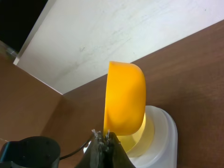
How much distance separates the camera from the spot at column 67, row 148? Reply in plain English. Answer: Relative to the camera, the spot at column 67, row 148 sits at a depth of 0.596 meters.
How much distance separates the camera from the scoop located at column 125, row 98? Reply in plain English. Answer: Relative to the camera, the scoop located at column 125, row 98 sits at a depth of 0.112 meters.
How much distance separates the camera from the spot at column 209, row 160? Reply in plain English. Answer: Relative to the camera, the spot at column 209, row 160 sits at a depth of 0.253 meters.
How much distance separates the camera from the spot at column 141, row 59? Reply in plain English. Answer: Relative to the camera, the spot at column 141, row 59 sits at a depth of 0.603 meters.
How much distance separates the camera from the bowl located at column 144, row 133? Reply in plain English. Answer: Relative to the camera, the bowl located at column 144, row 133 sits at a depth of 0.276 meters.
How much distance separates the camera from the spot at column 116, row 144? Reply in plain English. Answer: Relative to the camera, the spot at column 116, row 144 sits at a depth of 0.074 meters.
